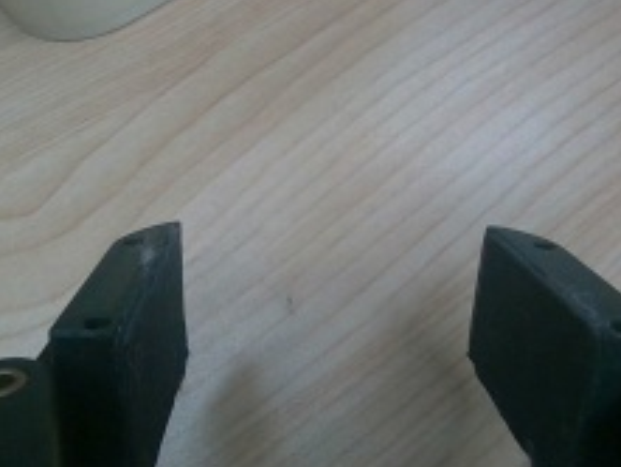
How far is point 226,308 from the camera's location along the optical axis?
0.127 m

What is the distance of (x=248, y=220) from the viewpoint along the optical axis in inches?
5.38

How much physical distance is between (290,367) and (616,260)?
0.069 metres

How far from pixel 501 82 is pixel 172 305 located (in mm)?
100

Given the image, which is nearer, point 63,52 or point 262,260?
point 262,260

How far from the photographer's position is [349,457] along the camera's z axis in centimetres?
11.1

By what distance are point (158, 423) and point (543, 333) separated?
53mm

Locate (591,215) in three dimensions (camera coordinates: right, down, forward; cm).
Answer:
(5.9, -0.4, 13.2)

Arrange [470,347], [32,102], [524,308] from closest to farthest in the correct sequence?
[524,308] < [470,347] < [32,102]

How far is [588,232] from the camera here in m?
0.130

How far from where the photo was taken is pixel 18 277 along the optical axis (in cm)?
13.4

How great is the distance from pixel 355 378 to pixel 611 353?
0.183ft

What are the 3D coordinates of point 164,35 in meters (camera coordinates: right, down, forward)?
(-0.041, -0.055, 0.169)

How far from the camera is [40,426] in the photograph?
0.059m

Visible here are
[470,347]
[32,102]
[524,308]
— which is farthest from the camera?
[32,102]

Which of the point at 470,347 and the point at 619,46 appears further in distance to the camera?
the point at 619,46

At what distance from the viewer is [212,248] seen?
0.439 feet

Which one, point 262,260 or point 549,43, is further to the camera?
point 549,43

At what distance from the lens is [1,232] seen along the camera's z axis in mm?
141

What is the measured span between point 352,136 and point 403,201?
0.070ft

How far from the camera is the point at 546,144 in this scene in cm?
14.1

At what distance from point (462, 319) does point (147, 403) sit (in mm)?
68

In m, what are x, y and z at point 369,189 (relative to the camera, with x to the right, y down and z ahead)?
(0.013, -0.010, 0.138)
